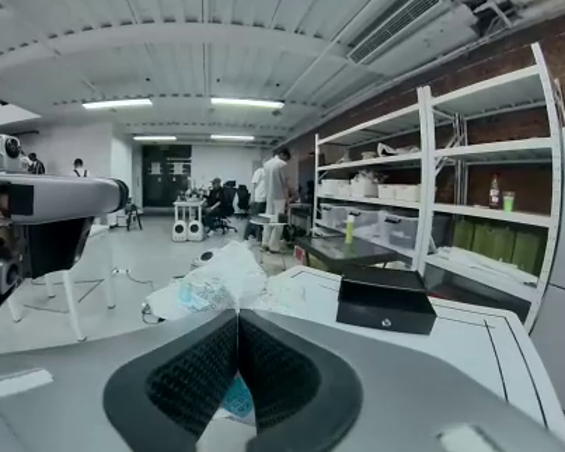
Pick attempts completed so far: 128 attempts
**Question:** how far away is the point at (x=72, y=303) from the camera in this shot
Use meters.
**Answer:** 0.97 m.

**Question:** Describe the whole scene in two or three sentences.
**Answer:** This is a wide view of a bright indoor workspace, with a pair of gripper fingers in the foreground above a work surface. Tall shelving holding containers and other items runs along the right side. Several people are standing or sitting further back in the room, under long ceiling lights.

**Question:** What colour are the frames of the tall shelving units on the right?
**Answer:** The shelving frames are white.

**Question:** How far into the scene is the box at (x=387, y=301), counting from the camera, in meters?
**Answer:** 0.62 m.

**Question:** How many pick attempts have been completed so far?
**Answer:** 128 pick attempts have been completed so far.

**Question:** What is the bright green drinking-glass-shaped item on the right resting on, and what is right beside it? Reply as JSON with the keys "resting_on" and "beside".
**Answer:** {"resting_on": "a white shelf", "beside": "a bottle"}

